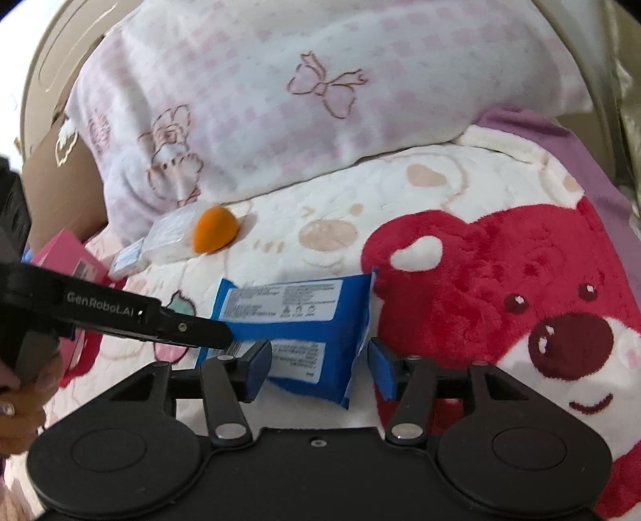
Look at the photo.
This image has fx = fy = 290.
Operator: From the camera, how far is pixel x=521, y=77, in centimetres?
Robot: Its depth is about 17.2 cm.
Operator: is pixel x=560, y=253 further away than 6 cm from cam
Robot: yes
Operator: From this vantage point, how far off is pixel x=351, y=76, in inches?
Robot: The depth is 8.6 in.
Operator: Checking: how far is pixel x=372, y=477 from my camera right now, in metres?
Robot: It's roughly 0.045 m from the lens.
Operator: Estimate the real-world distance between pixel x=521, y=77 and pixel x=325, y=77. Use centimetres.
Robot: My estimate is 18.1 cm.
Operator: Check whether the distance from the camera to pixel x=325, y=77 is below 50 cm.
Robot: yes
